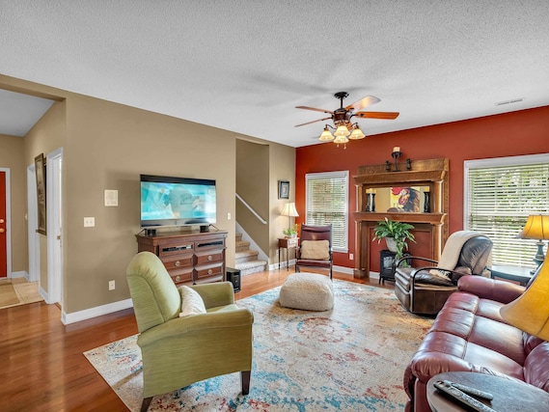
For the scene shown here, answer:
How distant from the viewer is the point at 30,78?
2749mm

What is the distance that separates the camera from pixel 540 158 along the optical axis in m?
3.83

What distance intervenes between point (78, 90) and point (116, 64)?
0.93 m

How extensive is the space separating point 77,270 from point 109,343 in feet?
3.35

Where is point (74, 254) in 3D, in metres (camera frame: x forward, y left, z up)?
(3.17, 2.34, -0.56)

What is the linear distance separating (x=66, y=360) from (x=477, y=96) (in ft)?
16.9

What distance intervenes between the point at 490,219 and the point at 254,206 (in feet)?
13.3

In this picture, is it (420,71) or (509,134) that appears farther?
(509,134)

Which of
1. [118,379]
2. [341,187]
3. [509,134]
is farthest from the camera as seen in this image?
[341,187]

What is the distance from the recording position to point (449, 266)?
3.55m

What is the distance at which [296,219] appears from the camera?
649 centimetres

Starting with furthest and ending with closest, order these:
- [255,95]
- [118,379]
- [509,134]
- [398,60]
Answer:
[509,134] → [255,95] → [398,60] → [118,379]

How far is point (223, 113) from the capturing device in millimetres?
3959

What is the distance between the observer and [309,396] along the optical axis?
205 centimetres

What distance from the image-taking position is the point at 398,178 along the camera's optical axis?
16.3ft

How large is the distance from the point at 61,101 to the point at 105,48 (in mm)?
1446

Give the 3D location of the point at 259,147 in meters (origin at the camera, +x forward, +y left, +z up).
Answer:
(6.06, 0.35, 1.27)

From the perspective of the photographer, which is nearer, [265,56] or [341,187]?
[265,56]

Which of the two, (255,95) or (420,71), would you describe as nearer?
(420,71)

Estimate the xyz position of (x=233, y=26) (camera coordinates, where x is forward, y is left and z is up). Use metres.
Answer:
(2.02, 0.30, 1.30)

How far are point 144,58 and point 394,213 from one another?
4.39m

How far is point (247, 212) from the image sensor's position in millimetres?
6274

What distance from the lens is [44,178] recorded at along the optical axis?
3.72 metres
